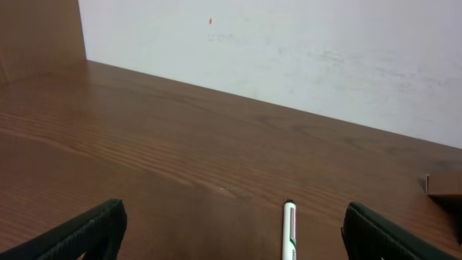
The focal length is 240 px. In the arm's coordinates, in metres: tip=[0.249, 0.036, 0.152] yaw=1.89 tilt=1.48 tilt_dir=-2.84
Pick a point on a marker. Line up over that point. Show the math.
Marker: at (289, 244)
Going straight down, the gripper lands: below the image
Error right in the image: about 0.089 m
Error up in the image: about 0.092 m
Image right, in the arm's axes = (cos(yaw), sin(yaw)) = (cos(1.89), sin(1.89)) = (-0.314, 0.949)
Image up, in the arm's axes = (-sin(yaw), cos(yaw)) = (-0.949, -0.314)
Move = error right * image right + error up * image up = 0.089 * (-0.314, 0.949) + 0.092 * (-0.949, -0.314) = (-0.115, 0.056) m
New position = tip + move = (0.249, 0.036) + (-0.115, 0.056) = (0.134, 0.092) m
Length of the move = sqrt((-0.115)^2 + 0.056^2) = 0.128 m
Lined up before moving (within 0.02 m)? 0.128 >= 0.02, so no
